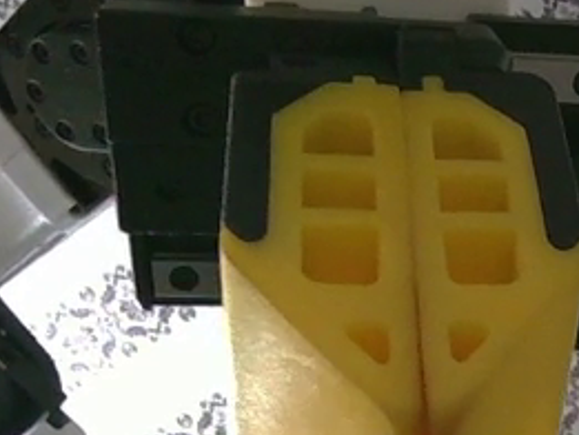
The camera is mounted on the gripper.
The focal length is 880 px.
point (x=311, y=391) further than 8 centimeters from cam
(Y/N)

Y

